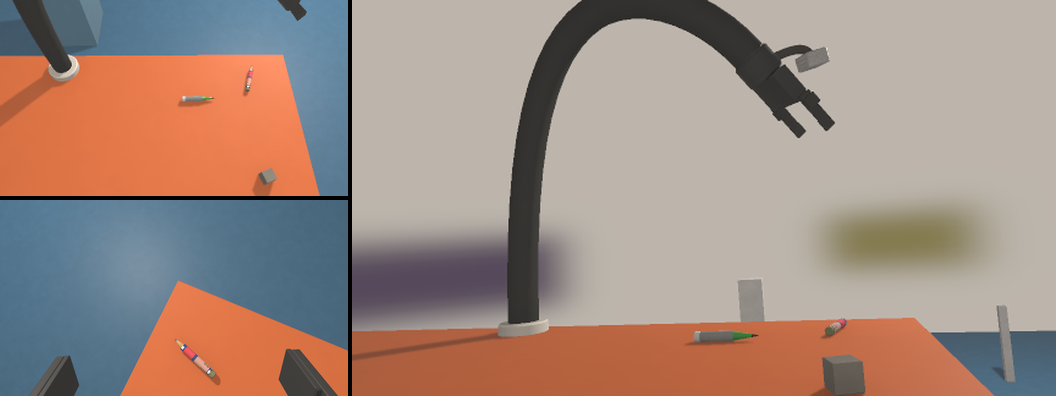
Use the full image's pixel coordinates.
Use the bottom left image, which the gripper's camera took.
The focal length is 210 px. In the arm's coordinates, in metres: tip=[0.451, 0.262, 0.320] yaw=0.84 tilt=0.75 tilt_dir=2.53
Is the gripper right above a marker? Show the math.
Marker: pixel (196, 359)
Where the gripper would land if it went straight down: (195, 363)
Gap right in the picture ≈ 0.002 m
Gap up in the picture ≈ 0.006 m
Picture right, in the arm's axes = (cos(yaw), sin(yaw)) = (cos(0.84), sin(0.84)) = (0.667, 0.745)
Picture up, in the arm's axes = (-sin(yaw), cos(yaw)) = (-0.745, 0.667)
Move = gap right × picture right + gap up × picture up = 0.002 × (0.667, 0.745) + 0.006 × (-0.745, 0.667) = (-0.003, 0.005) m
Goal = tip + move = (0.451, 0.262) + (-0.003, 0.005) = (0.448, 0.267) m
Length of the move = √((-0.003)² + 0.005²) = 0.006 m
Lined up (within 0.02 m)? 0.006 < 0.02, so yes
